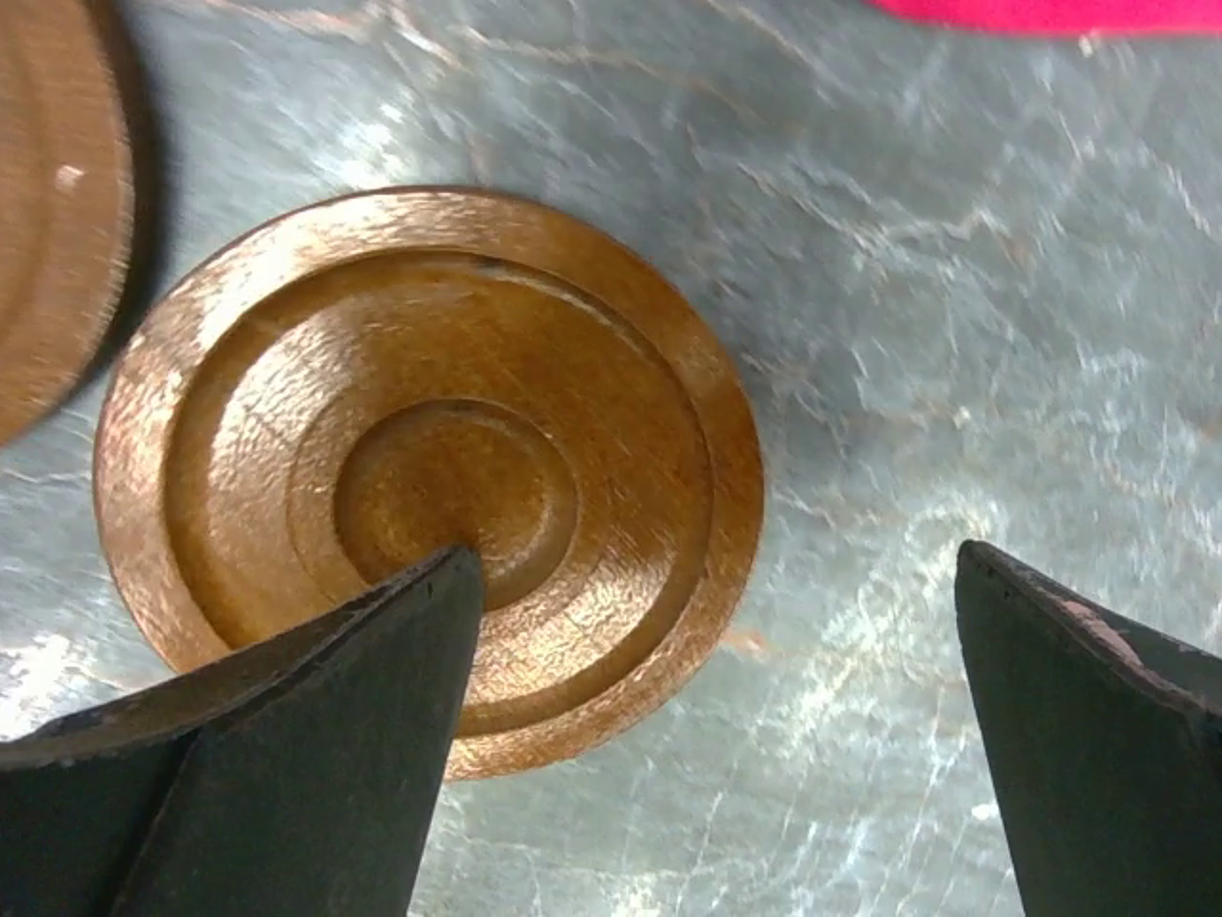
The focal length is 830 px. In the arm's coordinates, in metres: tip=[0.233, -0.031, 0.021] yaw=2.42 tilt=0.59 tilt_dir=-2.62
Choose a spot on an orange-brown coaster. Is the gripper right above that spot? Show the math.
Orange-brown coaster: pixel (16, 144)
Going straight down, the gripper lands at: (701, 541)
Offset right in the image ≈ -0.097 m
Offset up in the image ≈ 0.071 m
Image right, in the arm's axes = (cos(yaw), sin(yaw)) = (cos(2.42), sin(2.42)) = (-0.751, 0.661)
Image up, in the arm's axes = (-sin(yaw), cos(yaw)) = (-0.661, -0.751)
Move = offset right × image right + offset up × image up = -0.097 × (-0.751, 0.661) + 0.071 × (-0.661, -0.751) = (0.026, -0.117) m
Target = tip + move = (0.233, -0.031) + (0.026, -0.117) = (0.259, -0.148) m
Distance to move = √(0.026² + (-0.117)²) = 0.120 m
Lined up (within 0.02 m)? 0.120 ≥ 0.02, so no
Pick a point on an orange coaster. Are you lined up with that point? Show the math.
Orange coaster: pixel (426, 377)
Going straight down, the gripper lands at: (701, 541)
Offset right in the image ≈ -0.047 m
Offset up in the image ≈ 0.035 m
Image right, in the arm's axes = (cos(yaw), sin(yaw)) = (cos(2.42), sin(2.42)) = (-0.751, 0.661)
Image up, in the arm's axes = (-sin(yaw), cos(yaw)) = (-0.661, -0.751)
Move = offset right × image right + offset up × image up = -0.047 × (-0.751, 0.661) + 0.035 × (-0.661, -0.751) = (0.012, -0.057) m
Target = tip + move = (0.233, -0.031) + (0.012, -0.057) = (0.245, -0.088) m
Distance to move = √(0.012² + (-0.057)²) = 0.058 m
Lined up (within 0.02 m)? 0.058 ≥ 0.02, so no
